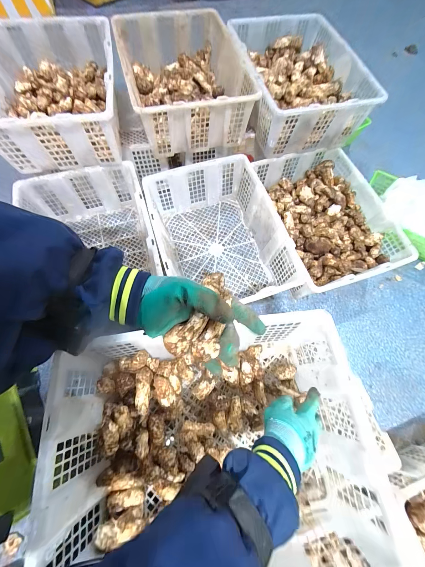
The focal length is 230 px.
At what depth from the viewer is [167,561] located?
18.1cm

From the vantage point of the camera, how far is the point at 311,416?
0.352 metres

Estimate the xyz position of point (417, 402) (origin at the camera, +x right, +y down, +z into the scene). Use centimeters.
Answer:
(58.4, 33.9, 65.4)

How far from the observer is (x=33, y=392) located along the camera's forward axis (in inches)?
24.27

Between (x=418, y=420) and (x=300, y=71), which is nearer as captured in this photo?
(x=418, y=420)

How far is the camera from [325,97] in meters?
0.684

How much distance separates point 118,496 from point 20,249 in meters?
0.459

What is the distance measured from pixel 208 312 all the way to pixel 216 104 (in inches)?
23.93

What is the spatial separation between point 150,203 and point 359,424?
708 millimetres

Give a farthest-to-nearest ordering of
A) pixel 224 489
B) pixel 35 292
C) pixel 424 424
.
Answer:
pixel 424 424 > pixel 224 489 > pixel 35 292

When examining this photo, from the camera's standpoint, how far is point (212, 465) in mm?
298

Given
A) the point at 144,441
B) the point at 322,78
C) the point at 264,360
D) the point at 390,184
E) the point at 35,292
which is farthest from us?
the point at 390,184

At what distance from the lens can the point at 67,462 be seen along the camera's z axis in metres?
0.360

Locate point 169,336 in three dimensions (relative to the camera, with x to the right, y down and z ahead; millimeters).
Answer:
(-50, 62, 267)

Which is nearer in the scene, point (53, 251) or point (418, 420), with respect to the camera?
point (53, 251)

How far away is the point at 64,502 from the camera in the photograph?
0.329 m

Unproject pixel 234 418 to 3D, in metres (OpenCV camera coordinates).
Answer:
(0.044, 0.267, 0.456)

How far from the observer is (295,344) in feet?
1.745

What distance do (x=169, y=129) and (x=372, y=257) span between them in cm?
71.1

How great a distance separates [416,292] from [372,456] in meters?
0.655

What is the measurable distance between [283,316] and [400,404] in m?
0.548

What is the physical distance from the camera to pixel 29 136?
56.7cm
